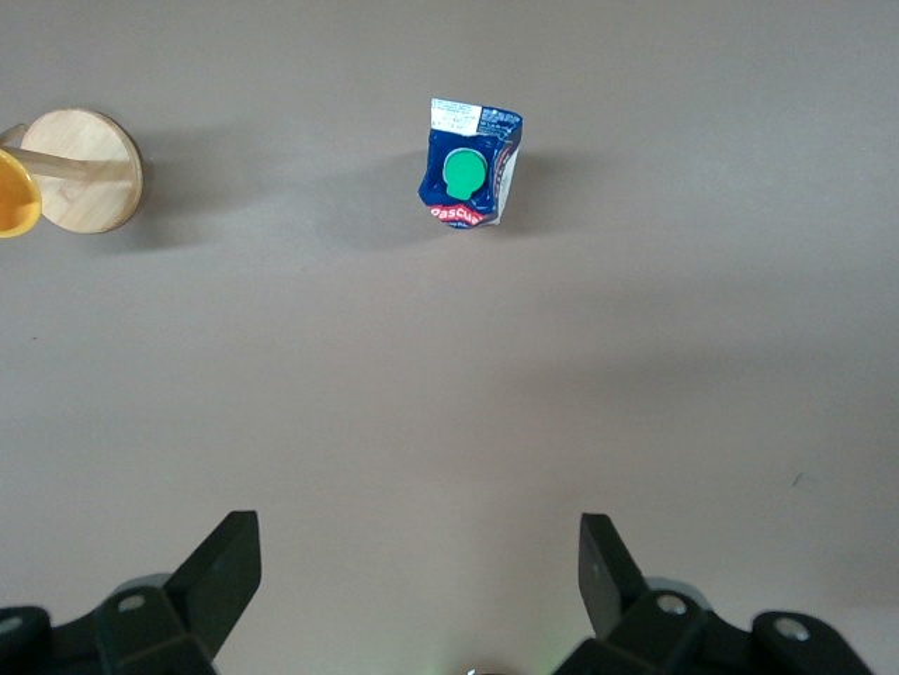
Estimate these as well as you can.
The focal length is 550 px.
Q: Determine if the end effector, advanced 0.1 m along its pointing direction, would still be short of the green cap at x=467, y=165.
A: yes
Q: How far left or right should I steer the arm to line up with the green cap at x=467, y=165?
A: 0.020 m right
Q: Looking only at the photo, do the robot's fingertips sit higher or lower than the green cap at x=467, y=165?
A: lower
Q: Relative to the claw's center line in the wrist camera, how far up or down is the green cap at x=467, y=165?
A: 0.173 m up
